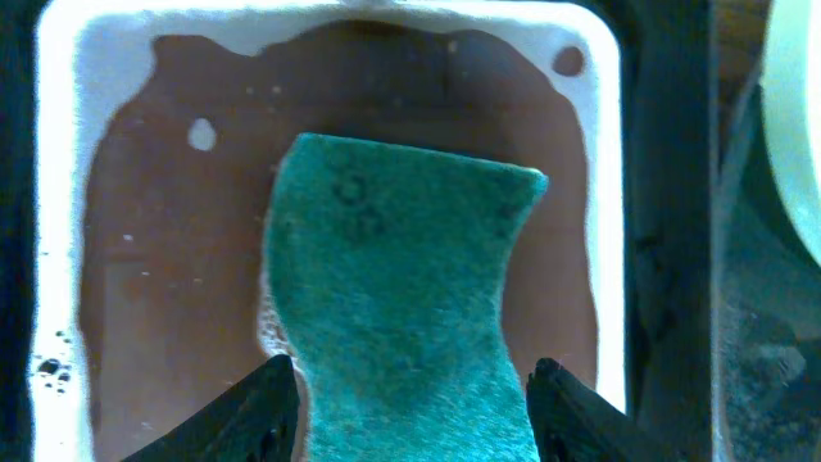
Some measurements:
At which pixel can you see the green sponge, and how far away, in centimetres? If it isn't there, say "skip".
(398, 295), 10.7 cm
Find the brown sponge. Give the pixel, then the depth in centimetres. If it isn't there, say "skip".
skip
